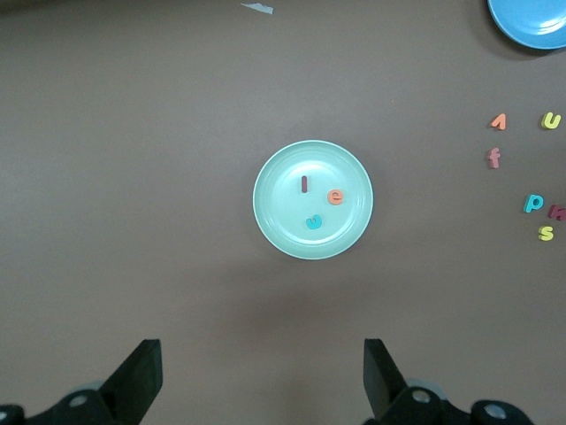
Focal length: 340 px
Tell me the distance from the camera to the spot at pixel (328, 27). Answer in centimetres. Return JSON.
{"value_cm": 55.7}
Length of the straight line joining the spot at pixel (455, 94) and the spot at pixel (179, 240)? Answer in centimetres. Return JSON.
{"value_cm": 53.2}
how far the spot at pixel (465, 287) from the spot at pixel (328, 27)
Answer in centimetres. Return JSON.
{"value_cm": 50.0}
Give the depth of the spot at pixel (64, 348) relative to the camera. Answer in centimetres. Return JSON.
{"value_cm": 63.6}
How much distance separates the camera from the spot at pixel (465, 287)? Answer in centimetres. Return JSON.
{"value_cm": 60.0}
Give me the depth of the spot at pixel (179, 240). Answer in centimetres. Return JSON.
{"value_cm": 60.6}
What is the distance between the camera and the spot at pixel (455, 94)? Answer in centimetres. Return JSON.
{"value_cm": 56.3}
